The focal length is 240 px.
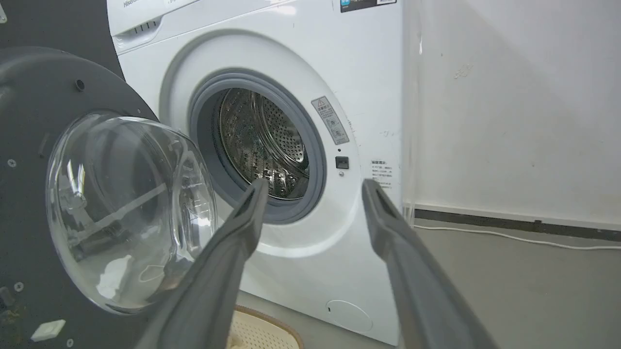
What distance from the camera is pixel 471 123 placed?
725mm

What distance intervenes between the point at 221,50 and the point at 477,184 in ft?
2.816

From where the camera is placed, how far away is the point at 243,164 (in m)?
0.661

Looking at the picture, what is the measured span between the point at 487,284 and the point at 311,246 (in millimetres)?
540

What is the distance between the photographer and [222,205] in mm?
578

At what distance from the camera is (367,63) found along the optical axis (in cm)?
29.9

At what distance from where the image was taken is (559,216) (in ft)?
2.383

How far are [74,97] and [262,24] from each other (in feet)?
0.846

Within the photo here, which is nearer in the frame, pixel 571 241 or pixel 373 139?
pixel 373 139

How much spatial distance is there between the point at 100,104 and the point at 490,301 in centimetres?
92.8

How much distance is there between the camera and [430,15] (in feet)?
2.125

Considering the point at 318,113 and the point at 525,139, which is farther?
the point at 525,139

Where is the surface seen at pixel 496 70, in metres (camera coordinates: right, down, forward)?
(0.519, -0.280, 0.641)

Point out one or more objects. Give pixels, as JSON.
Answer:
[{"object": "drum", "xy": [262, 141]}]

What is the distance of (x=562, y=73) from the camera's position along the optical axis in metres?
0.581

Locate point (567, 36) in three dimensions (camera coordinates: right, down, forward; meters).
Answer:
(0.638, -0.334, 0.544)

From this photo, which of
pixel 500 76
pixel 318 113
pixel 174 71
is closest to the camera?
pixel 318 113

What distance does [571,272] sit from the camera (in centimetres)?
63.0
